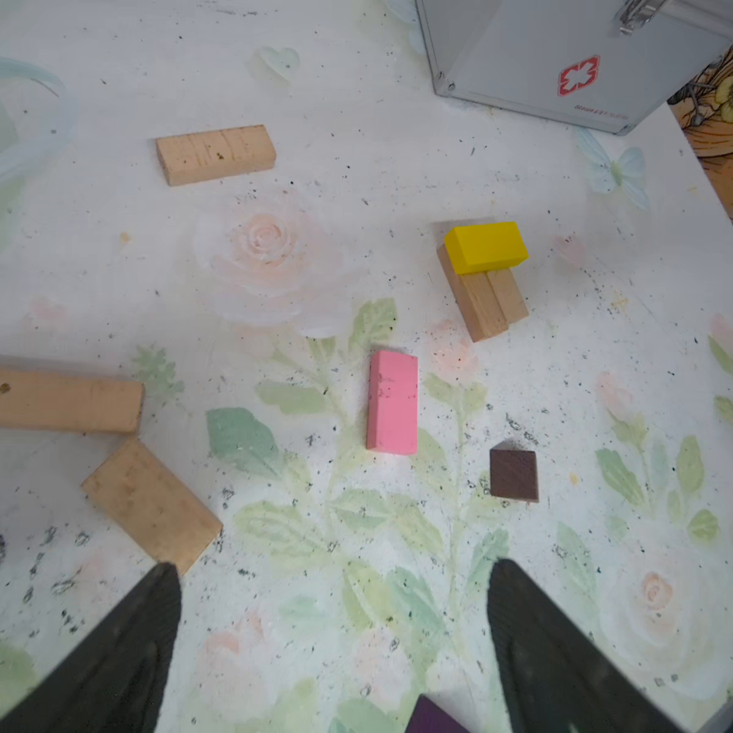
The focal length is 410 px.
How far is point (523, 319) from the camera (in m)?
0.338
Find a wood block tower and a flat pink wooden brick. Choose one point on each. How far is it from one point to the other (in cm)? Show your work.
Wood block tower: pixel (482, 299), depth: about 31.1 cm
Flat pink wooden brick: pixel (393, 401), depth: about 26.1 cm
Gap in the image plane: about 10.0 cm
Depth gap = 31.1 - 26.1 = 5.0 cm
Distance = sqrt(gap in the image plane^2 + depth gap^2) = sqrt(10.0^2 + 5.0^2) = 11.2 cm
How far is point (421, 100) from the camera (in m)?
0.376
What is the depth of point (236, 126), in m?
0.303
